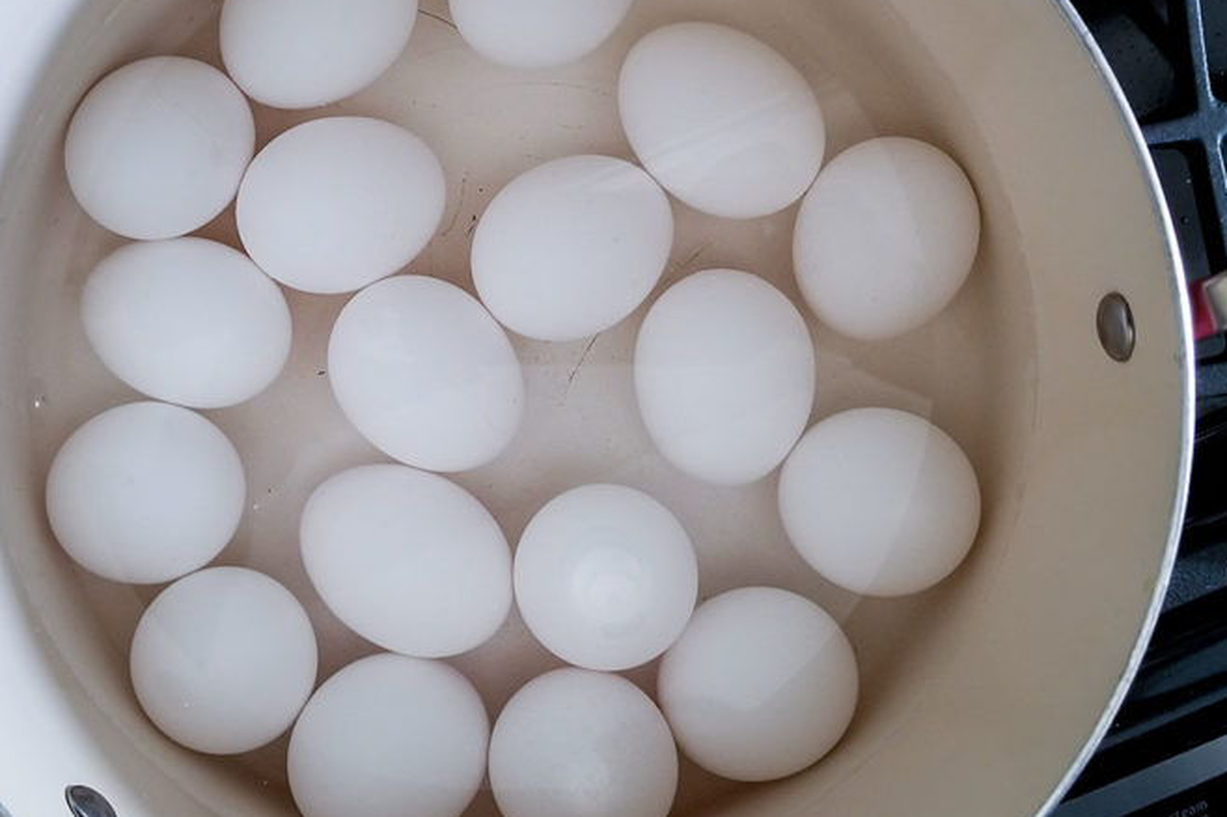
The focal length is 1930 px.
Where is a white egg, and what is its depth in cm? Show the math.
Position in the image: (405, 558)
Edges: (310, 497), (500, 622)
Size in pixels = √((500 - 310)² + (622 - 497)²) = 227 px
True size ≈ 5.6 cm
Distance from the camera = focal length · true size / size in pixels = 1930 · 5.6 / 227 = 47.6 cm
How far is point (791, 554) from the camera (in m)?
0.49
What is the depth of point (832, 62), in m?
0.51
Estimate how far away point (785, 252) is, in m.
0.50
